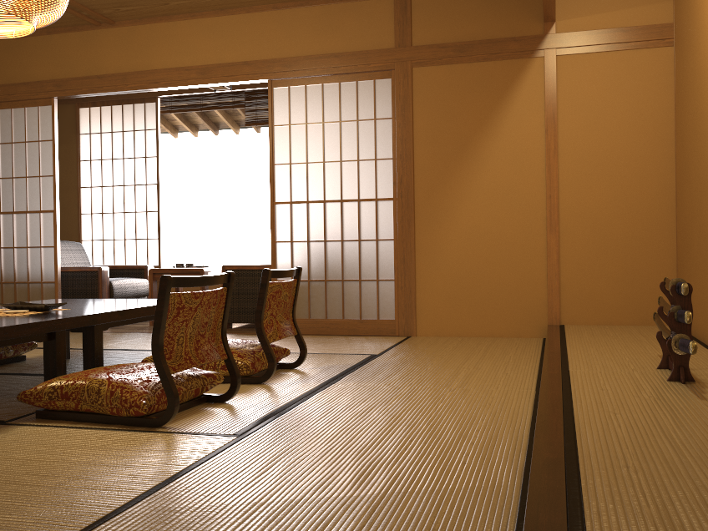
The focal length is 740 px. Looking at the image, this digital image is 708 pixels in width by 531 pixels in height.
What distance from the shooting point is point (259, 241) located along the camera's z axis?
46.0ft

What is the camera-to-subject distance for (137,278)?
23.0 ft

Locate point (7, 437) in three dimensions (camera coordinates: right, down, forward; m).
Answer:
(-1.19, 0.59, 2.55)

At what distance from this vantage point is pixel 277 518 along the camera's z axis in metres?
1.73

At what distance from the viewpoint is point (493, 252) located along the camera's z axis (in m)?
5.19

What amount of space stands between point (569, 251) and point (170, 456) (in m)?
3.51

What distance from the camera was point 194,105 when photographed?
25.2 ft

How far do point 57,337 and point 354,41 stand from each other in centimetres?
319

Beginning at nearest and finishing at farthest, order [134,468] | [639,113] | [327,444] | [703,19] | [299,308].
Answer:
1. [134,468]
2. [327,444]
3. [703,19]
4. [639,113]
5. [299,308]

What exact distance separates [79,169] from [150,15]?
2.76 meters

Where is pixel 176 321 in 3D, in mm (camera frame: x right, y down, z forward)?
(-651, 207, 2723)

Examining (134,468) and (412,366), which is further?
(412,366)

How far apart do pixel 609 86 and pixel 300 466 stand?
12.5 ft

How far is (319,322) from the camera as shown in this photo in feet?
18.2

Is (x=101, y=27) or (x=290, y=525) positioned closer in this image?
(x=290, y=525)

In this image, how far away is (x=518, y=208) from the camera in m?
5.14

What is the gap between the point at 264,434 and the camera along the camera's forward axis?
99.5 inches

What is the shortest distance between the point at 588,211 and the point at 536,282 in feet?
1.95

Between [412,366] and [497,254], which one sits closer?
[412,366]

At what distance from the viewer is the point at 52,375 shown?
3.28m

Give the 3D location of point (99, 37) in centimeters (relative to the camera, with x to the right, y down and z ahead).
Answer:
(-206, -185, 598)

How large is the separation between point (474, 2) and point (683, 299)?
3.08 m

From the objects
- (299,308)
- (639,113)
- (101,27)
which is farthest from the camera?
(299,308)
